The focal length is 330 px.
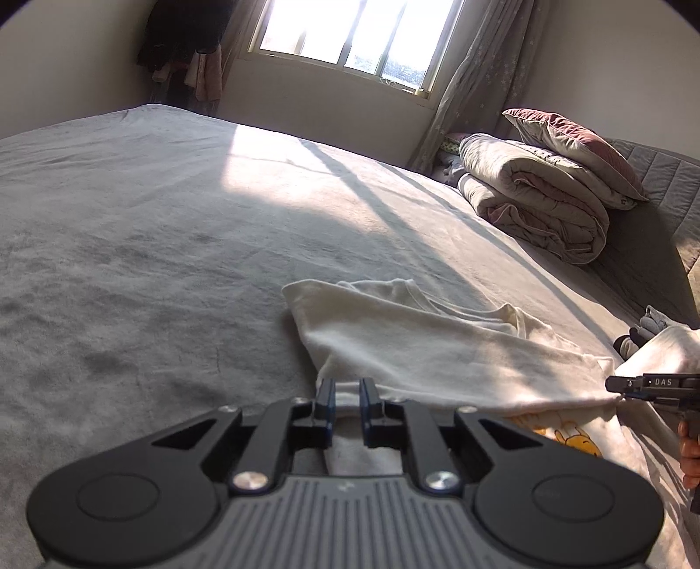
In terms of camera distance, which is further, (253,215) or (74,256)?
(253,215)

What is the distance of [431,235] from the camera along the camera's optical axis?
1.850 ft

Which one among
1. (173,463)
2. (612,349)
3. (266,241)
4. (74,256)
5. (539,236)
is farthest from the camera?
(539,236)

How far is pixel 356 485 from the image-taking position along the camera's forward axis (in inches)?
2.39

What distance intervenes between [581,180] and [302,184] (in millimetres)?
915

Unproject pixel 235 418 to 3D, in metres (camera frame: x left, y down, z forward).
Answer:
(0.032, 0.033, 0.089)

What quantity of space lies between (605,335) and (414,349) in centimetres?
50.1

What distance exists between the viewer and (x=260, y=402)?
0.170 metres

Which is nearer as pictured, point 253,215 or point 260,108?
point 253,215

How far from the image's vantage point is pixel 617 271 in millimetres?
856

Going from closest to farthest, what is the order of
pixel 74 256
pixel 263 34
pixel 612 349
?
pixel 74 256 < pixel 612 349 < pixel 263 34

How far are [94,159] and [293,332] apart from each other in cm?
54.3

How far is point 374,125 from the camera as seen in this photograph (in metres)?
2.160

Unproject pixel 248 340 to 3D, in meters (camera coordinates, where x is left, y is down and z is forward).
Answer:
(0.063, 0.021, 0.207)

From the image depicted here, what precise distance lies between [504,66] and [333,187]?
7.503 feet

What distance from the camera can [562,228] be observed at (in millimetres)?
907

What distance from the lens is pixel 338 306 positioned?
24.6 centimetres

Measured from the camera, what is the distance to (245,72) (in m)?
1.882

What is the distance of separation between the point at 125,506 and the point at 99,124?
1.183 m

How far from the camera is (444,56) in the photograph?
5.978ft

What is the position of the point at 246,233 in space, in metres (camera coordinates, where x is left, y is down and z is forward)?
(0.106, -0.081, 0.338)

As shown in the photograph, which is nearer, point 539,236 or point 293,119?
point 539,236

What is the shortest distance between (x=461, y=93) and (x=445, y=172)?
0.706 meters
